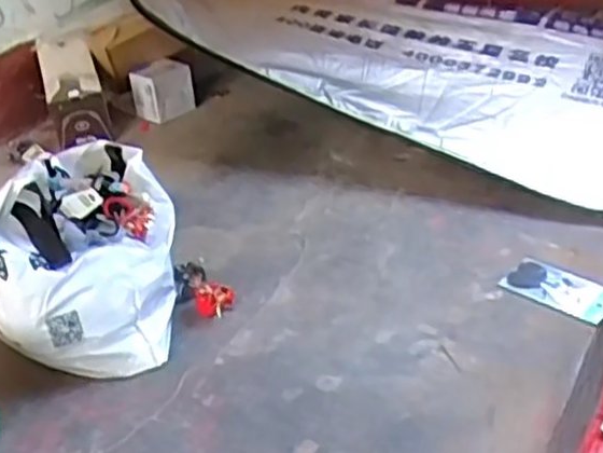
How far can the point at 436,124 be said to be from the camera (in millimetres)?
1326

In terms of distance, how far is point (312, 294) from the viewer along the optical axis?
1.05 metres

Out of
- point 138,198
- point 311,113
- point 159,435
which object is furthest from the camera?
point 311,113

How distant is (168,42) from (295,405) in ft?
2.94

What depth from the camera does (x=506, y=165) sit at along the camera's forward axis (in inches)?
49.03

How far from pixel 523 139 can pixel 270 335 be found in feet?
1.88

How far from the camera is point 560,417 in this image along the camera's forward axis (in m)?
0.83

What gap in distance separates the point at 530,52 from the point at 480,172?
0.37 metres

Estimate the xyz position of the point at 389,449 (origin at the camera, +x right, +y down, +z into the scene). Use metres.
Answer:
(0.091, 0.231, 0.807)

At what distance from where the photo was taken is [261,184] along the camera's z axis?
1.36 meters

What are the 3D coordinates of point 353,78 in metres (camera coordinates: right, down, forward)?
(0.099, -0.280, 1.465)

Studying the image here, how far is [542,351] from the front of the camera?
0.93 metres

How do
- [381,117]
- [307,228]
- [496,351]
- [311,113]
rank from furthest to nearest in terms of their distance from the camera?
[311,113]
[381,117]
[307,228]
[496,351]

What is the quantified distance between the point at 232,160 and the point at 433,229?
0.47m

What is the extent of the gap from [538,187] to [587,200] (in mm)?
73

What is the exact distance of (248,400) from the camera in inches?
34.57

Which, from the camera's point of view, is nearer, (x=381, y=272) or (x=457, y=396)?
(x=457, y=396)

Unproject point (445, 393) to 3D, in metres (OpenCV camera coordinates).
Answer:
(0.160, 0.185, 0.867)

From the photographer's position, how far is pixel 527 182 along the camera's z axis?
122.3 cm

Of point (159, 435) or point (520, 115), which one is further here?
point (520, 115)

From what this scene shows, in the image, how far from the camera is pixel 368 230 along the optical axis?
1169mm

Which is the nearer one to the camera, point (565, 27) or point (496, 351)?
point (496, 351)

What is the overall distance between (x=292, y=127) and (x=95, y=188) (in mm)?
526
